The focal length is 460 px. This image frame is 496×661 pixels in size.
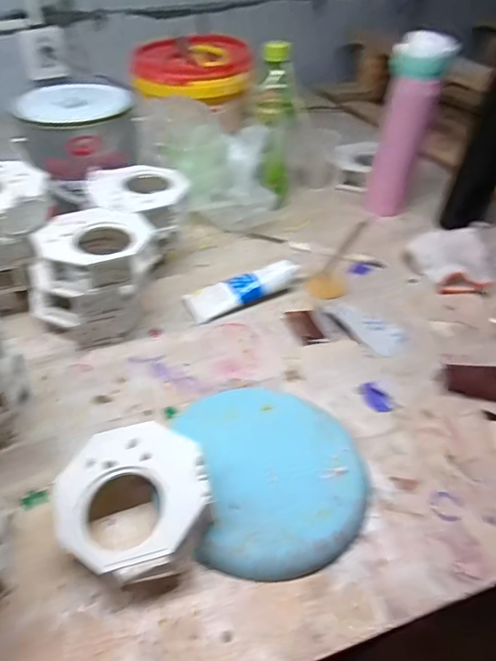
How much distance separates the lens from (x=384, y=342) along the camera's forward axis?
0.548m

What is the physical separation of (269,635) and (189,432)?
0.177 meters

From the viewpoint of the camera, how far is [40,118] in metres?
0.629

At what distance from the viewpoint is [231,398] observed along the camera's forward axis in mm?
457

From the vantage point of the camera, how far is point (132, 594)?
0.313 m

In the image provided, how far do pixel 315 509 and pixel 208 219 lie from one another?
19.73 inches

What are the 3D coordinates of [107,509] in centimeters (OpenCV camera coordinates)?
(-11.9, 15.2, 36.4)

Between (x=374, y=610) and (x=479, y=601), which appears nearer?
(x=374, y=610)

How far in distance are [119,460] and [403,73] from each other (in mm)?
624

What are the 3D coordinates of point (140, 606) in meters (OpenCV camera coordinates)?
(-0.078, 0.201, 0.308)

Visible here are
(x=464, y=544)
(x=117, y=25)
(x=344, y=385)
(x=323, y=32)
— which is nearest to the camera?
(x=464, y=544)

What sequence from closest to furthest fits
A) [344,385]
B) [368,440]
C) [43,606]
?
[43,606], [368,440], [344,385]

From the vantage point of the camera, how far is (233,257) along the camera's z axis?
692 mm

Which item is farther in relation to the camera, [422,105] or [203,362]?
[422,105]

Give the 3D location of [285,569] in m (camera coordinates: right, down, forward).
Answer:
(0.027, 0.175, 0.323)

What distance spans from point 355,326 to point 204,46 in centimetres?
59.6

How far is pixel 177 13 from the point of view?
3.961ft

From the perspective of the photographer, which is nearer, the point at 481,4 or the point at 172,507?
the point at 172,507

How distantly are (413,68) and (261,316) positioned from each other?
1.269 ft

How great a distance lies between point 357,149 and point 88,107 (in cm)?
46.6

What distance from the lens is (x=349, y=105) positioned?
1.163 meters

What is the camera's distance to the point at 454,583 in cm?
34.1

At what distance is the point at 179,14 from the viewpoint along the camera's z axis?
121.0 cm
